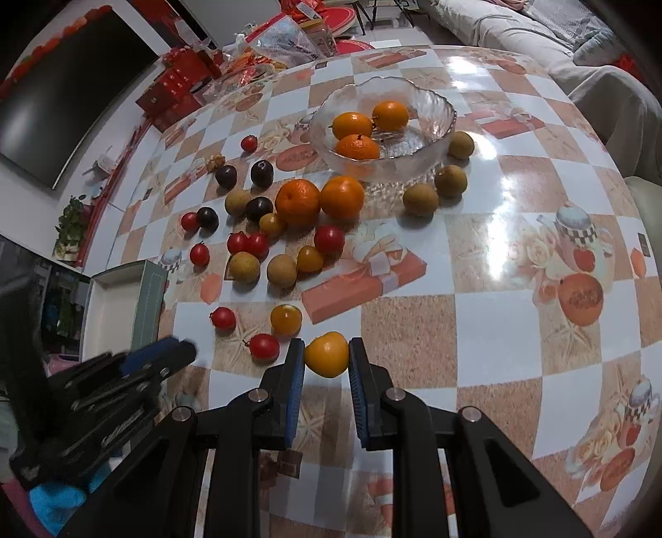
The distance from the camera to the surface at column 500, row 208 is 6.4 inches.
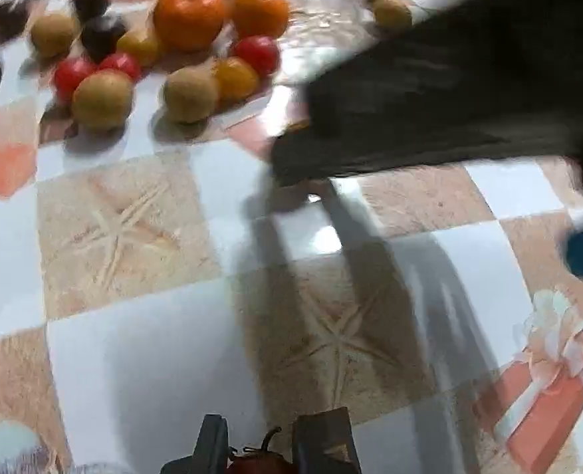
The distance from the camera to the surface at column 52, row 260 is 5.2 inches.
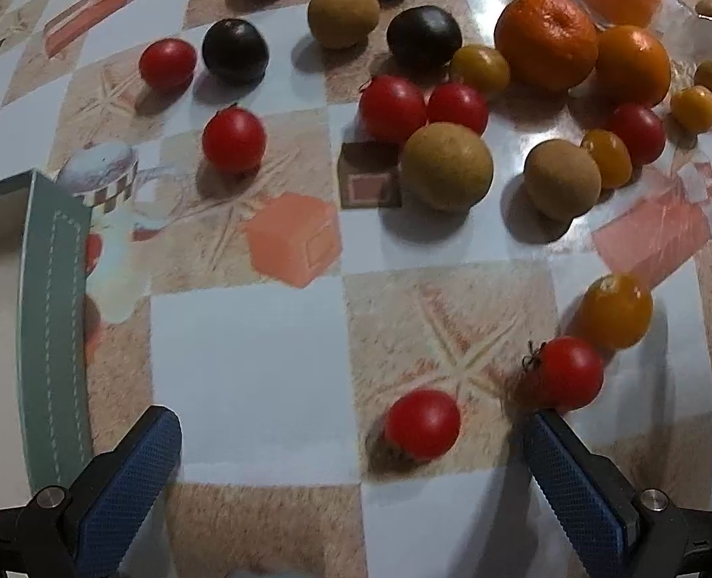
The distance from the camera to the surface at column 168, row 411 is 4.3 inches.
